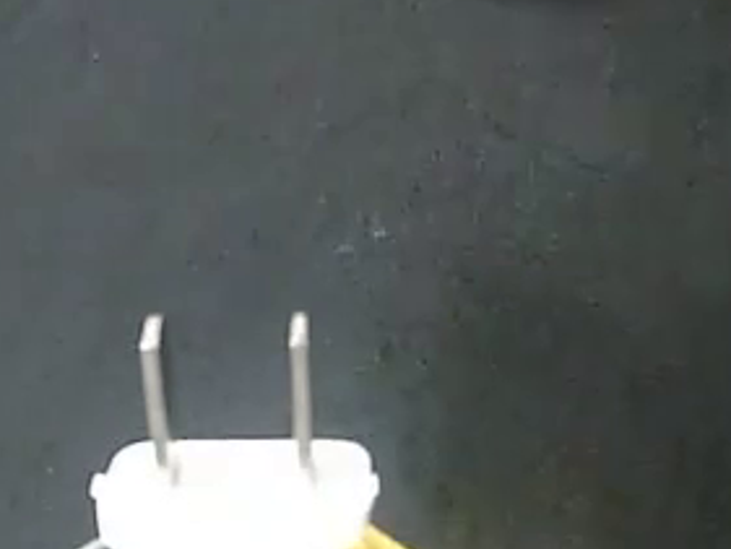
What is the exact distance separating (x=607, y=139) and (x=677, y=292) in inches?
1.48

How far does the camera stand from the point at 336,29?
0.283 metres

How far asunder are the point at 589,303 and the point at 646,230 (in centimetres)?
1.7

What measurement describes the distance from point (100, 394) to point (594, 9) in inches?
5.24

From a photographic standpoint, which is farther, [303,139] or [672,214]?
[303,139]

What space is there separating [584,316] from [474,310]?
21 millimetres

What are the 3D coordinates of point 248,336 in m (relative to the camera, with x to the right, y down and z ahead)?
(-0.025, 0.013, 0.251)

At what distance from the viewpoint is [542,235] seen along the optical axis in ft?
0.765

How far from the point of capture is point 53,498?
0.829 ft

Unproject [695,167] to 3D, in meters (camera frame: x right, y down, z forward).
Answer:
(0.060, -0.019, 0.227)

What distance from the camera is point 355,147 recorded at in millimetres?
264

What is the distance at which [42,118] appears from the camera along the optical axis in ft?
1.033

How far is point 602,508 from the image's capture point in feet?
0.663

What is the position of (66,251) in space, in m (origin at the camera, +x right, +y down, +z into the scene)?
(-0.074, -0.006, 0.287)

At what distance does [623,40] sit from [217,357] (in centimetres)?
10.4

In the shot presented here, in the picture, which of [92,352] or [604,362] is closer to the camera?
[604,362]

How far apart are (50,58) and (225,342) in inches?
4.63

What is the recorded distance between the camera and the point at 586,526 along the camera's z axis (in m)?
0.202

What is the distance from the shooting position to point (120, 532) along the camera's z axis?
4.62 inches

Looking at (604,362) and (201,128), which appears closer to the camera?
(604,362)

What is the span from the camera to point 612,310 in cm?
21.9
